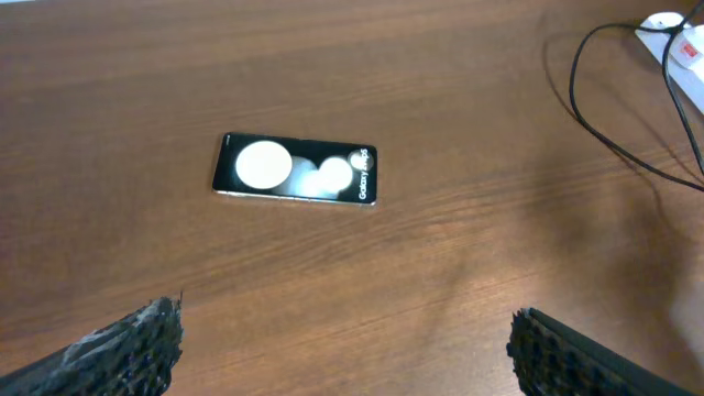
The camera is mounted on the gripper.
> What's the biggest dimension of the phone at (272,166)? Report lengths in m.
0.164 m.
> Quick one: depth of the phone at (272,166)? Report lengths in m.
0.369 m.
